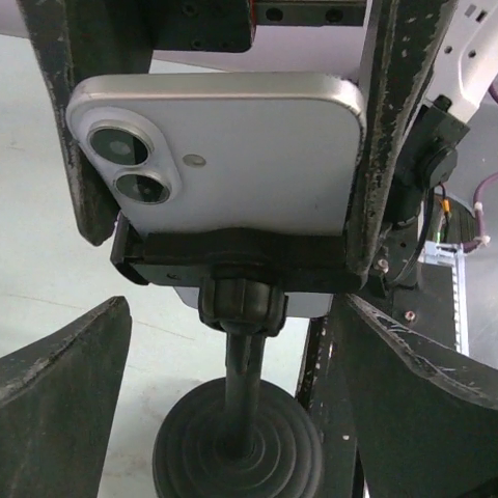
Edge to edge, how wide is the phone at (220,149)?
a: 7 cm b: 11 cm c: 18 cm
a

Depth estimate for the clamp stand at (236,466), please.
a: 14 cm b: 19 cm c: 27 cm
c

